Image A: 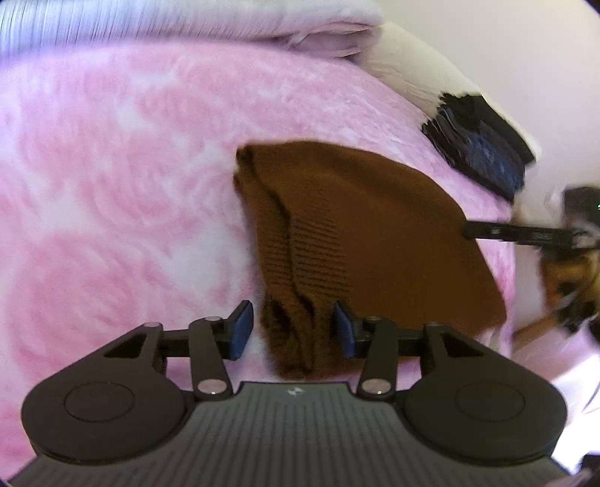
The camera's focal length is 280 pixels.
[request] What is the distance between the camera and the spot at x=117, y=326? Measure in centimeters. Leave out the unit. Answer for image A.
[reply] 12.9
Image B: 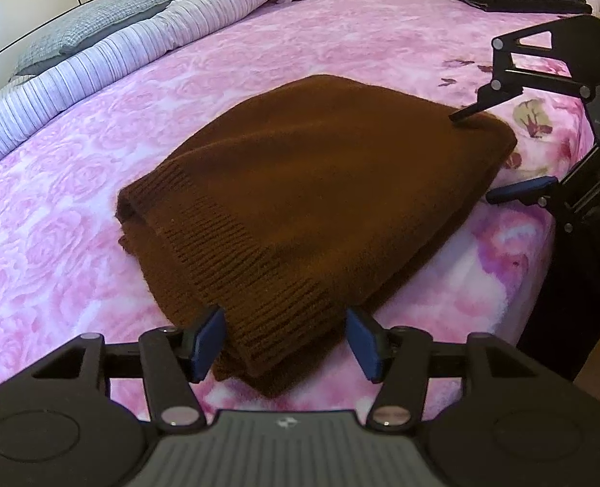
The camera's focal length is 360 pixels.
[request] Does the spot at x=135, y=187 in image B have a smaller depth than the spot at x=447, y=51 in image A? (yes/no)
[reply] yes
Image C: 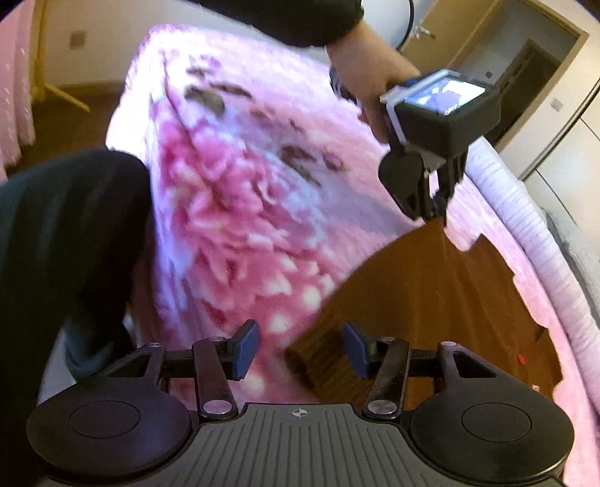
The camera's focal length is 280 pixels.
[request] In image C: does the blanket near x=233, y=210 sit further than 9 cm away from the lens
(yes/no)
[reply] yes
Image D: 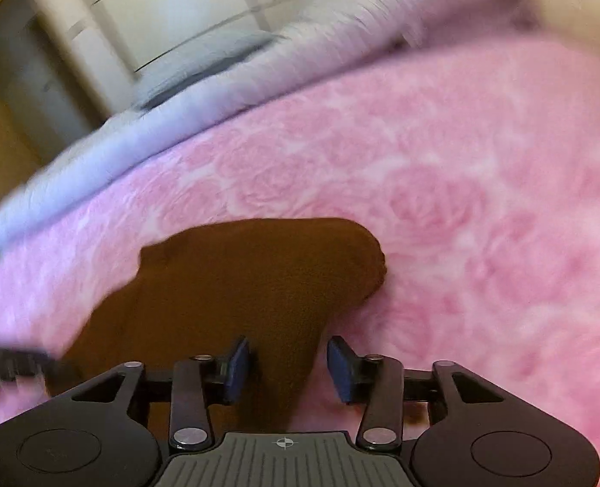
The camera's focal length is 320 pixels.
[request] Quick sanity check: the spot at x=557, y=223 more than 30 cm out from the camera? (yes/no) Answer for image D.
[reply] no
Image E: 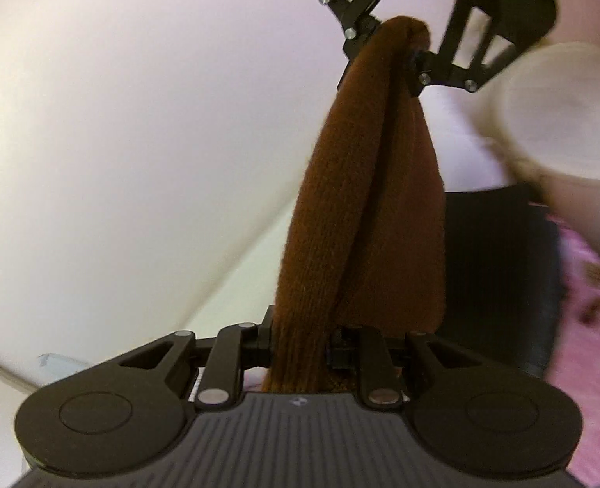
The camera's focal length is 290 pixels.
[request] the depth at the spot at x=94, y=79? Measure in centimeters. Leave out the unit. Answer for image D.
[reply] 155.1
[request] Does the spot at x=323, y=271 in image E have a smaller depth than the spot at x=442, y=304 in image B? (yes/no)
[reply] yes
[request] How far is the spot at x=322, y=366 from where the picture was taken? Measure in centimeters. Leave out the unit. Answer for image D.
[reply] 18.0
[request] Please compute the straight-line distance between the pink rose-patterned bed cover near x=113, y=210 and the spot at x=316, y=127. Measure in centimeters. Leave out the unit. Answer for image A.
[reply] 30.7
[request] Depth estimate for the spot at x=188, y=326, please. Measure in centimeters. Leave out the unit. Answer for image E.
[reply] 80.6
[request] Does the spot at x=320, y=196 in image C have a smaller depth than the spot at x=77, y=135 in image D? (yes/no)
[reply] yes
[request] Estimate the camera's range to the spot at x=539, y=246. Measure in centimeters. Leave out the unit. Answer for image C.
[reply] 56.2
